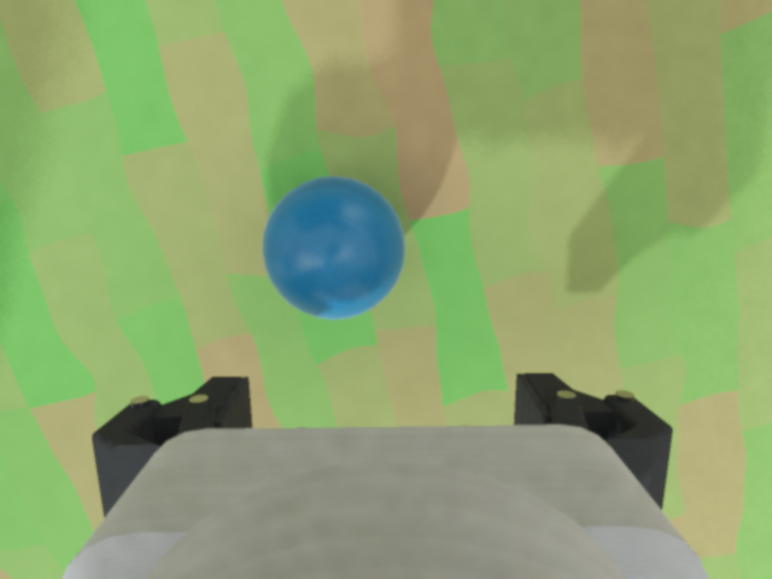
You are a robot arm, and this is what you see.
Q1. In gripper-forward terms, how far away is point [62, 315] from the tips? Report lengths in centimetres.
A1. 3.4 cm

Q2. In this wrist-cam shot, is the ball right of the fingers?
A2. no

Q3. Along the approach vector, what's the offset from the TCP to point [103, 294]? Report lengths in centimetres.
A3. 3.4 cm

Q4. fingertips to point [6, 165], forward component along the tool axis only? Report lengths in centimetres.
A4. 3.1 cm

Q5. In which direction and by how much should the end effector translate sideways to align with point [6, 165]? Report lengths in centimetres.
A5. 12.3 cm left

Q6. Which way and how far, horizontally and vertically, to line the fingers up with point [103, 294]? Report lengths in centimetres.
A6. 9.9 cm left, then 2.6 cm up

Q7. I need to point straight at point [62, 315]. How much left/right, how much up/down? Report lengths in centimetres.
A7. 11.4 cm left, then 1.9 cm up

